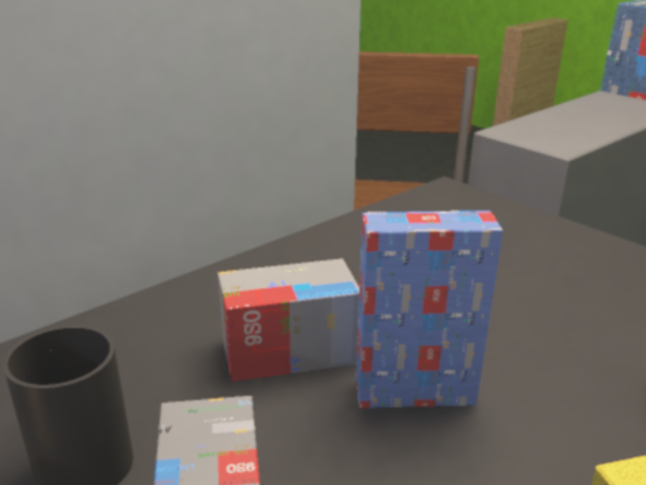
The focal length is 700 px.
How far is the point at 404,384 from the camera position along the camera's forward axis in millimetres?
583

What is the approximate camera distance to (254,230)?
3.725ft

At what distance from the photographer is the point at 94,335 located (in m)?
0.511

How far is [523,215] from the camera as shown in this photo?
95.6 centimetres

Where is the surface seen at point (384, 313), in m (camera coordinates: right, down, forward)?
(0.049, 0.056, 0.551)

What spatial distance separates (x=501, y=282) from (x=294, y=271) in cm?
27.0

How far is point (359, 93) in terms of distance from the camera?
2.089 meters

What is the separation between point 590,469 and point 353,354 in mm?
221

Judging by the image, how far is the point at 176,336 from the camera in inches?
27.08

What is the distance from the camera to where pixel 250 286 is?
623 mm

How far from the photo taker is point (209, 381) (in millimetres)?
623

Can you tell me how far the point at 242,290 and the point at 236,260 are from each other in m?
0.221

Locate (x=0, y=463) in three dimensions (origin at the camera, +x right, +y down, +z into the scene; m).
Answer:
(-0.252, 0.173, 0.528)

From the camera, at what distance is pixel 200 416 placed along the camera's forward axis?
43.5 cm

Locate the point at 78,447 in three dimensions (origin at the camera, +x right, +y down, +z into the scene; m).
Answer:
(-0.171, 0.143, 0.475)
